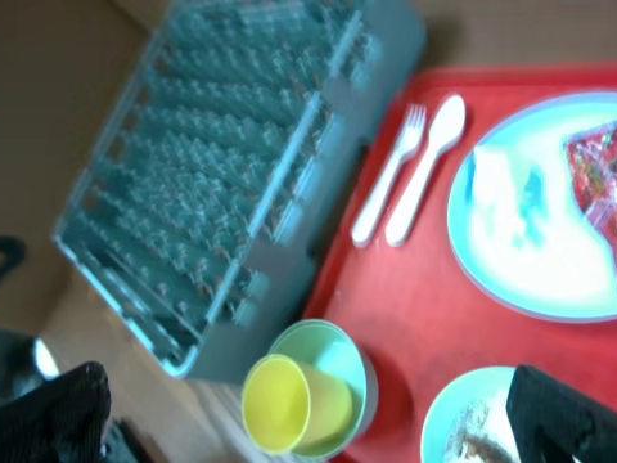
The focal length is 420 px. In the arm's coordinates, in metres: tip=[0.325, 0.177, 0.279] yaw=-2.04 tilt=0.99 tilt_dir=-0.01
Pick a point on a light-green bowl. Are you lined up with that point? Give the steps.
Light-green bowl: pixel (314, 341)
Going straight down, the gripper lands at: (525, 407)
Error right in the image: about -0.179 m
Error up in the image: about 0.061 m
Image right, in the arm's axes = (cos(yaw), sin(yaw)) = (cos(-2.04), sin(-2.04)) = (-0.452, -0.892)
Image up, in the arm's axes = (-sin(yaw), cos(yaw)) = (0.892, -0.452)
Move = error right * image right + error up * image up = -0.179 * (-0.452, -0.892) + 0.061 * (0.892, -0.452) = (0.135, 0.132) m
New position = tip + move = (0.325, 0.177) + (0.135, 0.132) = (0.460, 0.309) m
Length of the move = sqrt(0.135^2 + 0.132^2) = 0.189 m
Lined up (within 0.02 m)? 0.189 >= 0.02, so no
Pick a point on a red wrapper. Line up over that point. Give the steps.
Red wrapper: pixel (608, 152)
Going straight down, the gripper lands at: (525, 407)
Error right in the image: about 0.096 m
Error up in the image: about 0.182 m
Image right, in the arm's axes = (cos(yaw), sin(yaw)) = (cos(-2.04), sin(-2.04)) = (-0.452, -0.892)
Image up, in the arm's axes = (-sin(yaw), cos(yaw)) = (0.892, -0.452)
Move = error right * image right + error up * image up = 0.096 * (-0.452, -0.892) + 0.182 * (0.892, -0.452) = (0.119, -0.168) m
New position = tip + move = (0.325, 0.177) + (0.119, -0.168) = (0.444, 0.009) m
Length of the move = sqrt(0.119^2 + (-0.168)^2) = 0.206 m
Lined up already (within 0.02 m)? 0.206 >= 0.02, so no
